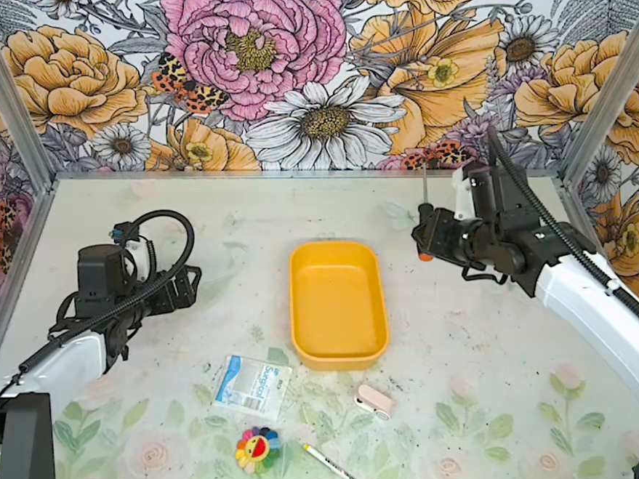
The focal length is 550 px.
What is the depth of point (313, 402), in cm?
90.8
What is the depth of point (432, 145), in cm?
123.4
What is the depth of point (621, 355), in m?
0.50
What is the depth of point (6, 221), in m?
1.12
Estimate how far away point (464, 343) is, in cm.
98.2
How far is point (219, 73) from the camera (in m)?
1.08
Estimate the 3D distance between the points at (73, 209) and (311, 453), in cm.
70.6
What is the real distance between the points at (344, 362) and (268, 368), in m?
0.13
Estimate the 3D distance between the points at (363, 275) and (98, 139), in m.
0.65
